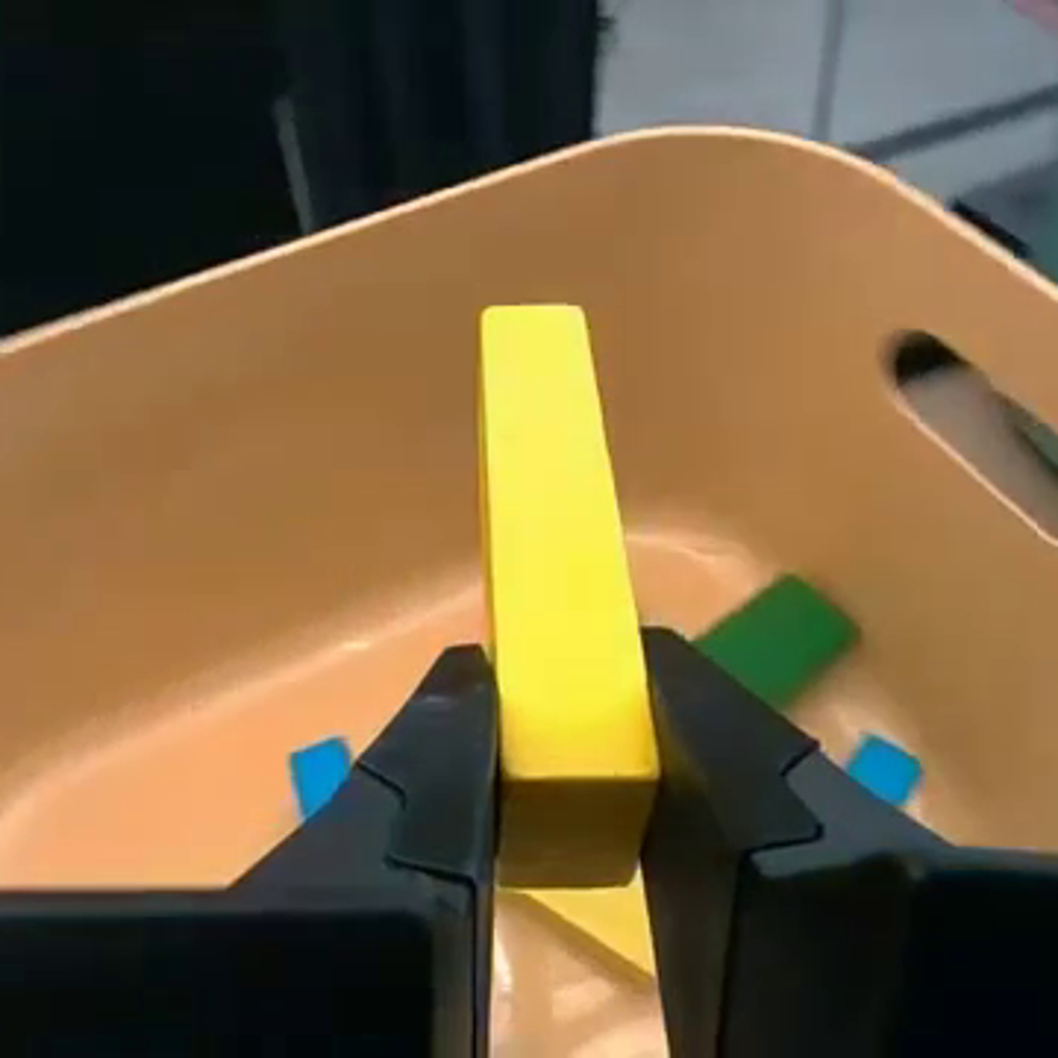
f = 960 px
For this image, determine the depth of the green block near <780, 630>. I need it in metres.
~0.244 metres.

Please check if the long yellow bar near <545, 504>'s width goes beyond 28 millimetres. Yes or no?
No.

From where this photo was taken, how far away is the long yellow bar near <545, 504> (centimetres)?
~10.9 centimetres.

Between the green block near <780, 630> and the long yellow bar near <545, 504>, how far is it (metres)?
~0.158 metres.

